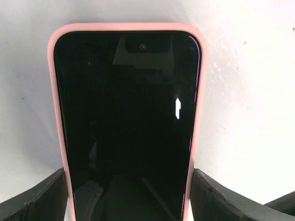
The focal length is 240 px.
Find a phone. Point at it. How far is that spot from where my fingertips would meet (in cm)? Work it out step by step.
Where the fingertips would meet: at (129, 174), depth ≈ 14.9 cm
Phone: at (127, 138), depth ≈ 13.0 cm
Ahead = object depth - fingertip depth = 13.0 - 14.9 = -1.9 cm
Right of the fingertips ≈ -0.1 cm
Down from the fingertips ≈ -2.2 cm
Distance = √(ahead² + right² + down²) = √((-1.9)² + (-0.1)² + (-2.2)²) = 2.9 cm
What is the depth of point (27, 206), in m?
0.089
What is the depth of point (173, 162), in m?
0.135
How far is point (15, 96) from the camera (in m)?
0.132
